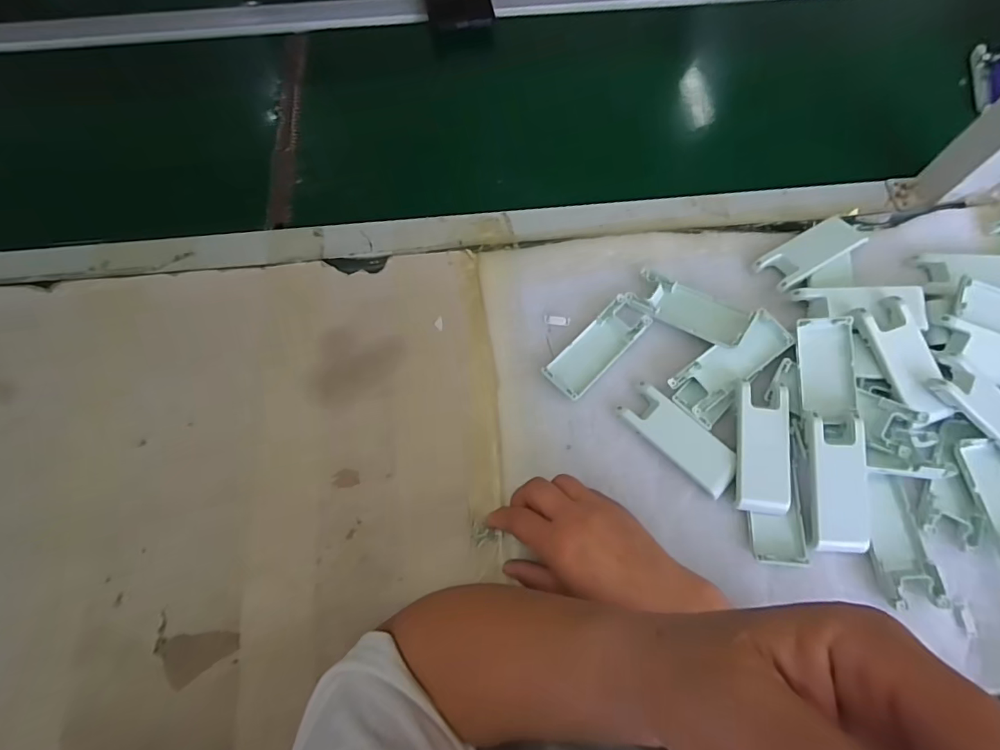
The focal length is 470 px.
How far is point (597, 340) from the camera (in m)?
0.409
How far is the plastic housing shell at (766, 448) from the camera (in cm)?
37.2
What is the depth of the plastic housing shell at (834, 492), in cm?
35.3
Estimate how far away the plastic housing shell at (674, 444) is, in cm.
38.4
